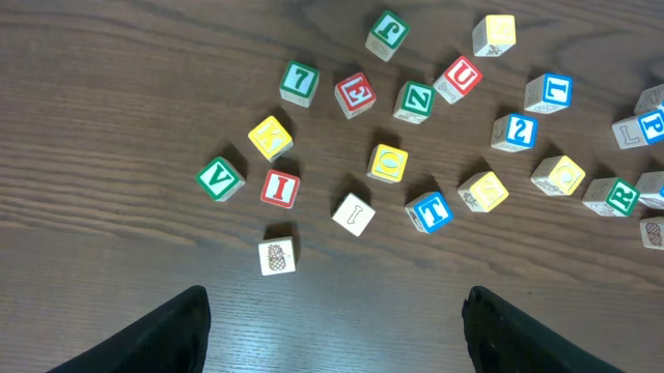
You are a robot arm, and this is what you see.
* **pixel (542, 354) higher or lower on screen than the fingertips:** lower
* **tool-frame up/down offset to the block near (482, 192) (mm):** down 76
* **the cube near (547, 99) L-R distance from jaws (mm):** right 214
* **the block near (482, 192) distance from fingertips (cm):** 27
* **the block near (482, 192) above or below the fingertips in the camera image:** above
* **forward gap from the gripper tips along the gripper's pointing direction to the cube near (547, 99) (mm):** 269
